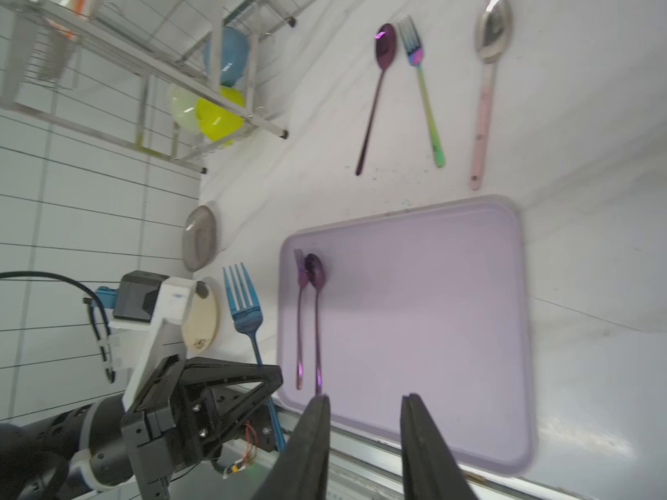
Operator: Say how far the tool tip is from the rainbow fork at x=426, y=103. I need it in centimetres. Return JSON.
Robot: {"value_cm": 39.0}
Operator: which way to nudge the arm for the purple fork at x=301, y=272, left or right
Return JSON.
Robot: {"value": "left"}
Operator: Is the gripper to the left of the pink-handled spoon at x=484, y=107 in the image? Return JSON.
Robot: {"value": true}
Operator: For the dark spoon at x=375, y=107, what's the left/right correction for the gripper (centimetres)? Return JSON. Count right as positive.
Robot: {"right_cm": 0.6}
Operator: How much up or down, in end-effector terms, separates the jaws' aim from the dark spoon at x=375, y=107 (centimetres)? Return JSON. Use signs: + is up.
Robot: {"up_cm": 7.8}
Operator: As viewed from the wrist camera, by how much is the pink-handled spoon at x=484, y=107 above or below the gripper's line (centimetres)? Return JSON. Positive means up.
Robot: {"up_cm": 8.0}
